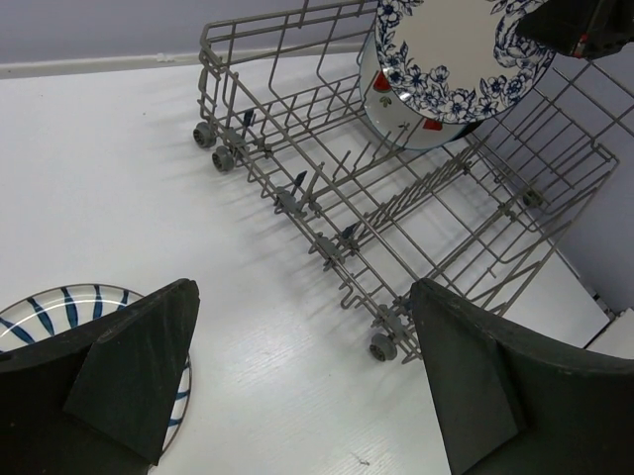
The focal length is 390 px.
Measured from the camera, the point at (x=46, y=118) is 19.3 inches away.
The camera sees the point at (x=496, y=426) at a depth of 3.1 inches.
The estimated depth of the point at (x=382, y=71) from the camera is 20.4 inches.
